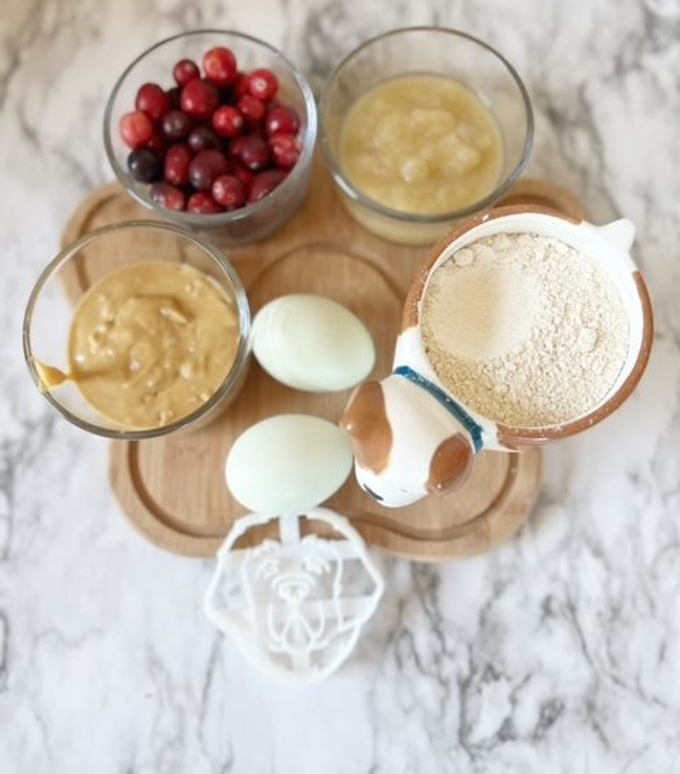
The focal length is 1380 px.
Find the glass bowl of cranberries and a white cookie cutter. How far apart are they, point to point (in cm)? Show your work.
Glass bowl of cranberries: at (214, 135), depth: about 61.9 cm
White cookie cutter: at (295, 596), depth: about 61.8 cm
Difference across the image: about 20.9 cm
Depth difference = 61.9 - 61.8 = 0.1 cm
Distance = sqrt(difference across the image^2 + depth difference^2) = sqrt(20.9^2 + 0.1^2) = 20.9 cm
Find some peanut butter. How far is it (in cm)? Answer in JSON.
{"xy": [150, 343], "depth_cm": 60.0}
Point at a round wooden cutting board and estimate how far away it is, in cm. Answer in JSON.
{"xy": [374, 295], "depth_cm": 63.1}
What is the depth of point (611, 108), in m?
0.670
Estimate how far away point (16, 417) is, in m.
0.648
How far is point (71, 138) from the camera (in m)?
0.667
